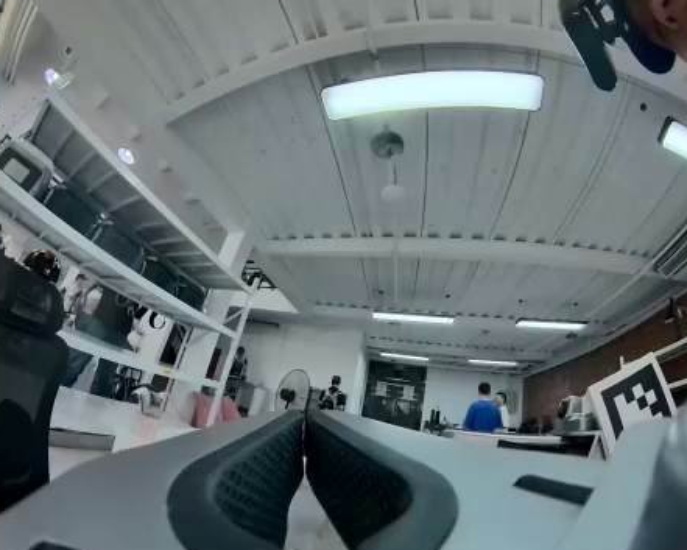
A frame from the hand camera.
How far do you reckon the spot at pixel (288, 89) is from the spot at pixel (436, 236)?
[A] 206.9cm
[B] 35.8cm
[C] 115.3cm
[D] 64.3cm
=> A
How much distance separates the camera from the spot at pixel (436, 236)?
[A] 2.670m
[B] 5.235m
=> A
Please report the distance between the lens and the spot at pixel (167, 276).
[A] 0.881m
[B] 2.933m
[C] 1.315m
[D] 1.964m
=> C
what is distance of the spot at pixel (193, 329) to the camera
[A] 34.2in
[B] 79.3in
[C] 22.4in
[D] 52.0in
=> B
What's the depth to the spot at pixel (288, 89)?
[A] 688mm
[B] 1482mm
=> B
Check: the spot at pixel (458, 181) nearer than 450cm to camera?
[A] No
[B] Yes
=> B
